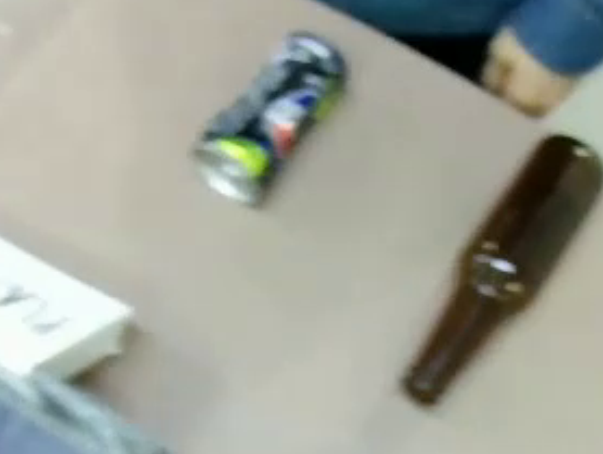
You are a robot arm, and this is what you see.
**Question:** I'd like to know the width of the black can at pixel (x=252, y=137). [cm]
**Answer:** The breadth of the black can at pixel (x=252, y=137) is about 4.6 centimeters.

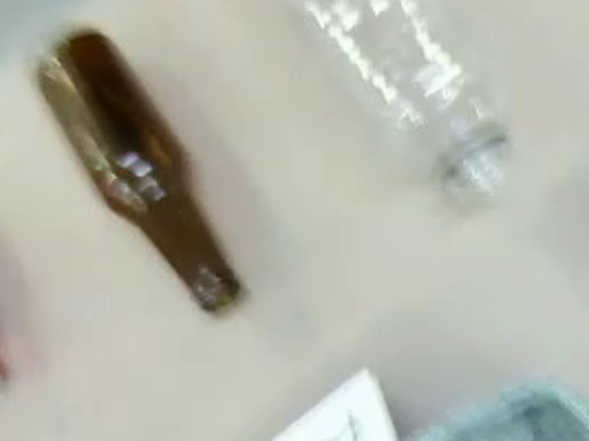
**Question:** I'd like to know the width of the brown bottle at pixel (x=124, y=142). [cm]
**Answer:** The breadth of the brown bottle at pixel (x=124, y=142) is about 5.0 centimeters.

